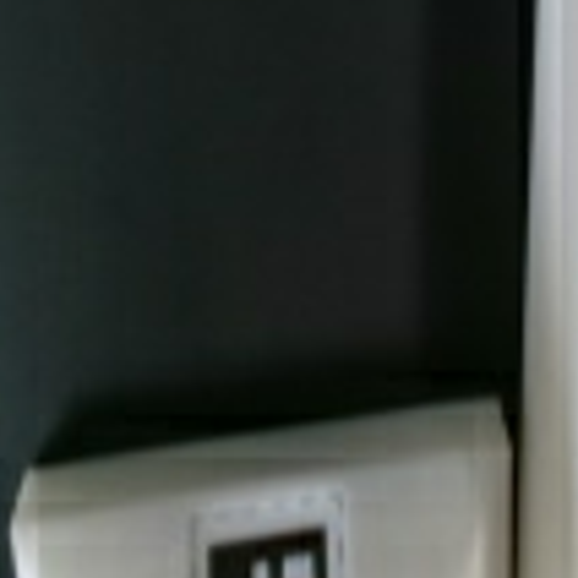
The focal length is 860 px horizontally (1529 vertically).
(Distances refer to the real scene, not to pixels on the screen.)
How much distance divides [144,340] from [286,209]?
2.8 cm

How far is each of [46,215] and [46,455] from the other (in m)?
0.026

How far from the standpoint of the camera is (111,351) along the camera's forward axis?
15.4cm

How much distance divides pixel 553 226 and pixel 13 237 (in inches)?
3.52

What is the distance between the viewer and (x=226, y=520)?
0.486 ft

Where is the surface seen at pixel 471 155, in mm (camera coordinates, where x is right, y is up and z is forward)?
(31, 13, 145)

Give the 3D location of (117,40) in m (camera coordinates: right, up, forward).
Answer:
(-0.028, 0.023, 0.142)

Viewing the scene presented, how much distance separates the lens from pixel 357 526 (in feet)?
0.480

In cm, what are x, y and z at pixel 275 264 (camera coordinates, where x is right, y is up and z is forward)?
(-0.2, 0.2, 15.0)

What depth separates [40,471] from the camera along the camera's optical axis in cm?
15.7

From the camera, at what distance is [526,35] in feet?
0.461

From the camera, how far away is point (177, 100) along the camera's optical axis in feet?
0.471

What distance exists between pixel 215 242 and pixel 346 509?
34 millimetres

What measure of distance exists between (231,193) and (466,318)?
4.4 centimetres

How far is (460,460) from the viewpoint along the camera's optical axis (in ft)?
0.477

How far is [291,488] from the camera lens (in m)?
0.147

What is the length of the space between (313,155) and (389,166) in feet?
0.043

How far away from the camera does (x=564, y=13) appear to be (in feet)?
0.406
